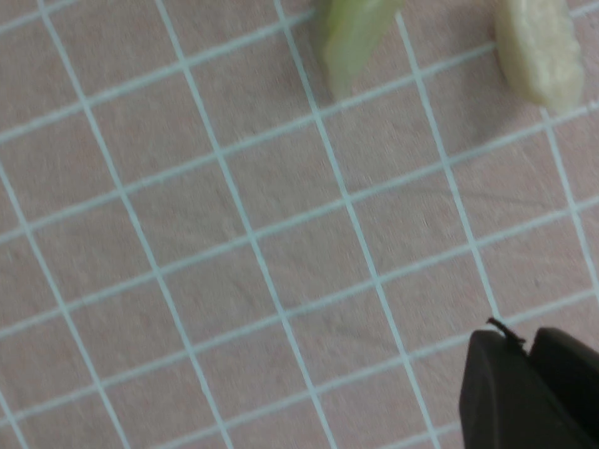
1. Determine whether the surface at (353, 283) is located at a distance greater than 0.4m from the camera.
No
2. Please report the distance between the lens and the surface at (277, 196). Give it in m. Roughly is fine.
0.26
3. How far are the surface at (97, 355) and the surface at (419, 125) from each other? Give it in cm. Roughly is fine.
19
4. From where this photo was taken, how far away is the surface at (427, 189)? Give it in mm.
262
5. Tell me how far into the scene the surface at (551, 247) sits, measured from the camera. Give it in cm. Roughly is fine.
27
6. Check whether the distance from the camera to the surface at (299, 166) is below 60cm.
Yes
